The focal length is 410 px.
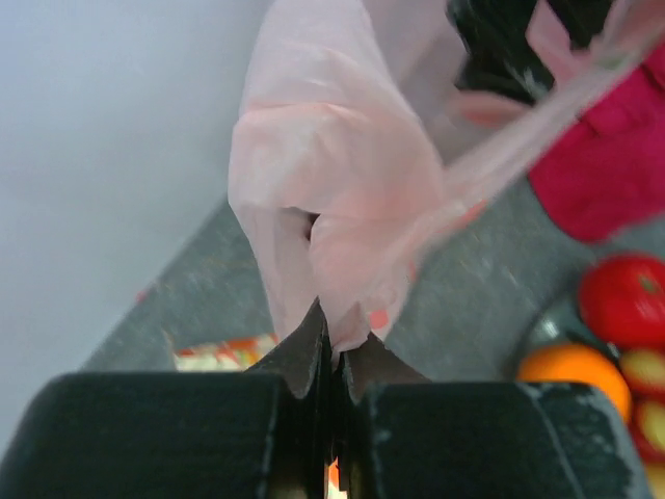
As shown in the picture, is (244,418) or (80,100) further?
(80,100)

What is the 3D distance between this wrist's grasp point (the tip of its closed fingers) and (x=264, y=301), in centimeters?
33.0

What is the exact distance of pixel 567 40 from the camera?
0.782ft

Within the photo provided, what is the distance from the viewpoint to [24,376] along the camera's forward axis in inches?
17.75

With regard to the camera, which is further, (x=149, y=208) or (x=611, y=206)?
(x=149, y=208)

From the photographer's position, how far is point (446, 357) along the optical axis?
0.41m

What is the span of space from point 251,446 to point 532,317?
16.68 inches

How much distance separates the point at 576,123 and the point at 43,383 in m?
0.66

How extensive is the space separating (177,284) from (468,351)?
34.5cm

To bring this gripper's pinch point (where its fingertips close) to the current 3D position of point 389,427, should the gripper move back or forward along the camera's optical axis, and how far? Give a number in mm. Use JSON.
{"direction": "back", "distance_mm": 118}

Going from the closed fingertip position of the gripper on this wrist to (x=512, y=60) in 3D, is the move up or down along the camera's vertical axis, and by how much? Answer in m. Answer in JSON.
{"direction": "up", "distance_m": 0.126}

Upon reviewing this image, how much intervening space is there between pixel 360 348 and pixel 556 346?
1.025 feet

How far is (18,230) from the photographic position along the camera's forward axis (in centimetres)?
34.4

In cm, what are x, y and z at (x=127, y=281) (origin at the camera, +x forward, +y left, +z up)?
(47.7, 24.9, -3.6)

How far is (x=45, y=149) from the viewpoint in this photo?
0.32 metres

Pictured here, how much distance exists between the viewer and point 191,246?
1.659 ft

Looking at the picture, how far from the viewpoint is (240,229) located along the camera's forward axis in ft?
1.63

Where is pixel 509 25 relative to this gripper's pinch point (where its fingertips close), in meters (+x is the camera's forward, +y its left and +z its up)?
(0.068, -0.094, 0.140)

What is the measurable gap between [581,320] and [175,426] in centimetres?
41.2

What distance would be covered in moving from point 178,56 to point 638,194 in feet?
1.46

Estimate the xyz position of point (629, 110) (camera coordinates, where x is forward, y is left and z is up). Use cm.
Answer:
(40.2, -29.1, 14.0)

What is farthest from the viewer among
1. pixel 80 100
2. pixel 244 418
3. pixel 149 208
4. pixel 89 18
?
pixel 149 208

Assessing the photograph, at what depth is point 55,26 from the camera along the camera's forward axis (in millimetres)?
277

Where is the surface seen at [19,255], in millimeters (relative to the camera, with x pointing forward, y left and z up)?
(359, 285, -4)

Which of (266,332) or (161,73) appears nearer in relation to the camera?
(161,73)

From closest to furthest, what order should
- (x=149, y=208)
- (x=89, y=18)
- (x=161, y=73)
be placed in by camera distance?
(x=89, y=18)
(x=161, y=73)
(x=149, y=208)

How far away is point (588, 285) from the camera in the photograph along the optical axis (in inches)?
13.48
